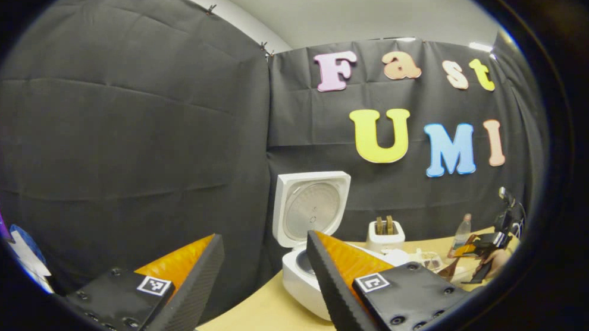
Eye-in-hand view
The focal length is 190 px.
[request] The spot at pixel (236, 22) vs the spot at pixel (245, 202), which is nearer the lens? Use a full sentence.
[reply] Looking at the spot at pixel (236, 22) and the spot at pixel (245, 202), the camera sits closer to the spot at pixel (245, 202).
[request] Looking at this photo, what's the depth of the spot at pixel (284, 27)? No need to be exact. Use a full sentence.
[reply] The spot at pixel (284, 27) is at a depth of 231 centimetres.
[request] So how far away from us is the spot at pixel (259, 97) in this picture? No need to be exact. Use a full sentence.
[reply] From the viewpoint of this photo, the spot at pixel (259, 97) is 125 centimetres away.
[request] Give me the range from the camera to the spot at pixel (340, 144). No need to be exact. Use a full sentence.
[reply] From where the picture was taken, the spot at pixel (340, 144) is about 112 centimetres away.
